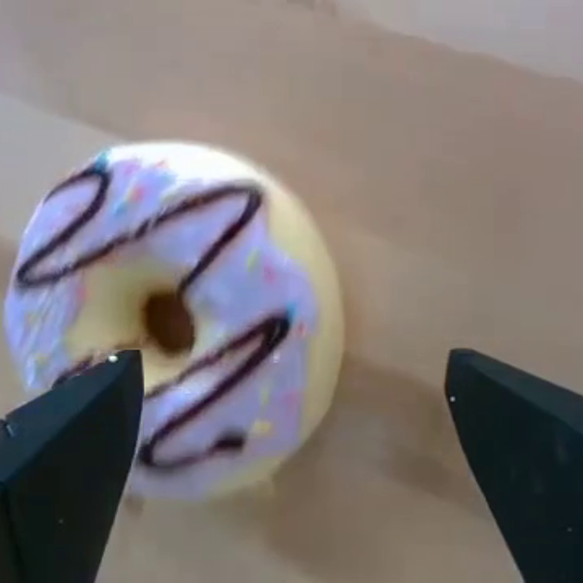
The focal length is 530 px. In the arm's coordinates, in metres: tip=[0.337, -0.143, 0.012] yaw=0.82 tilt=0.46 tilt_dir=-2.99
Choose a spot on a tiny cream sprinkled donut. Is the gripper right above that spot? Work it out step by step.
Tiny cream sprinkled donut: at (175, 264)
Spot straight below the gripper: (309, 382)
Offset right in the image ≈ -0.027 m
Offset up in the image ≈ 0.024 m
Image right, in the arm's axes = (cos(yaw), sin(yaw)) = (cos(0.82), sin(0.82)) = (0.682, 0.731)
Image up, in the arm's axes = (-sin(yaw), cos(yaw)) = (-0.731, 0.682)
Move = offset right × image right + offset up × image up = -0.027 × (0.682, 0.731) + 0.024 × (-0.731, 0.682) = (-0.036, -0.003) m
New position = tip + move = (0.337, -0.143) + (-0.036, -0.003) = (0.301, -0.146) m
Length of the move = √((-0.036)² + (-0.003)²) = 0.036 m
Lined up (within 0.02 m)? 0.036 ≥ 0.02, so no
